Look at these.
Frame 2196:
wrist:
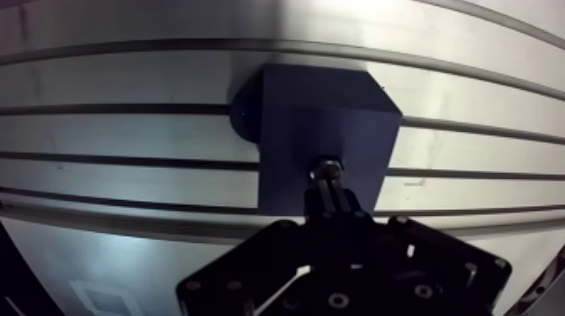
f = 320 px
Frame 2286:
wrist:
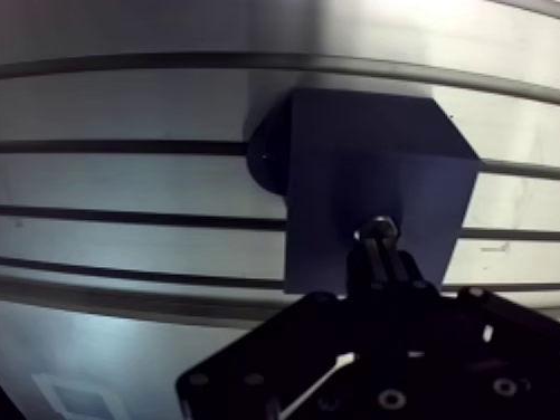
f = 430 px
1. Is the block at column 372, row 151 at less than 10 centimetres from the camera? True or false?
False
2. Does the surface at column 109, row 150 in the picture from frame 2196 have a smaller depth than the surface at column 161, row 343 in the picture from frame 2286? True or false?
True
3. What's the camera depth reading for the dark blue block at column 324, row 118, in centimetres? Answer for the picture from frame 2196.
16 centimetres
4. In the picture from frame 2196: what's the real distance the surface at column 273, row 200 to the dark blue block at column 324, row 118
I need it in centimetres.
6 centimetres
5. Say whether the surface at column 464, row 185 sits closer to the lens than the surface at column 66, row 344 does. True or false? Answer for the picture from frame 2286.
True
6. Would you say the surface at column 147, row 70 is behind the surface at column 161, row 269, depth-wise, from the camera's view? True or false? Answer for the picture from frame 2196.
False
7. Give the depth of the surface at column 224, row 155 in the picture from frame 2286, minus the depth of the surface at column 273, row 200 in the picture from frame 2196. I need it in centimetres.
5 centimetres
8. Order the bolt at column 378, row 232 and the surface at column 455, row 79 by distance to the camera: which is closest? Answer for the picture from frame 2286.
The bolt at column 378, row 232
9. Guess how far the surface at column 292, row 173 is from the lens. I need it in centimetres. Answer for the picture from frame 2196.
18 centimetres
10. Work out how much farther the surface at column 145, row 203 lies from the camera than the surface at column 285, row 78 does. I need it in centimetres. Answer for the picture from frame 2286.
5 centimetres
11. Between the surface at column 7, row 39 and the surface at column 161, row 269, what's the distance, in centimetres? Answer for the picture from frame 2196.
28 centimetres
